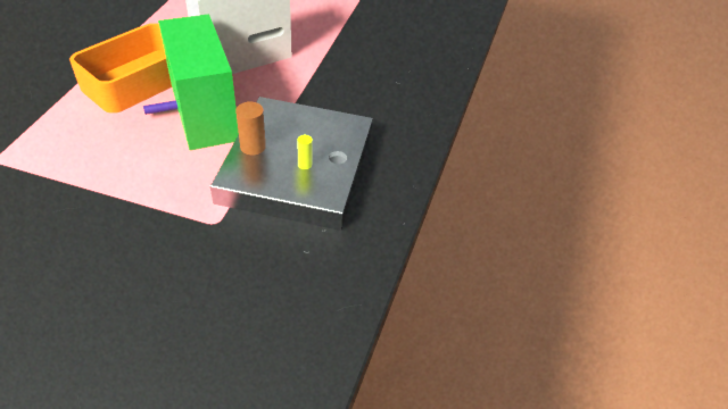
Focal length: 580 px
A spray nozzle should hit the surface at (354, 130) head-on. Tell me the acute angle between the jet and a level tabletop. 90°.
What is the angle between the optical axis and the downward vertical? 42°.
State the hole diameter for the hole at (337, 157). 1.8 centimetres.
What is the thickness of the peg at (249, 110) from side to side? 2.5 centimetres.
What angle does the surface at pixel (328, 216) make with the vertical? 1°.
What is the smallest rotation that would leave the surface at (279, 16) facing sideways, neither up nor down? 0°.
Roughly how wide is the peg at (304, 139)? 1.3 centimetres.
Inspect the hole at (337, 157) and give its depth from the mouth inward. 0.6 centimetres.
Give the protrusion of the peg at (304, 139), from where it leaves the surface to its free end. 3.2 centimetres.
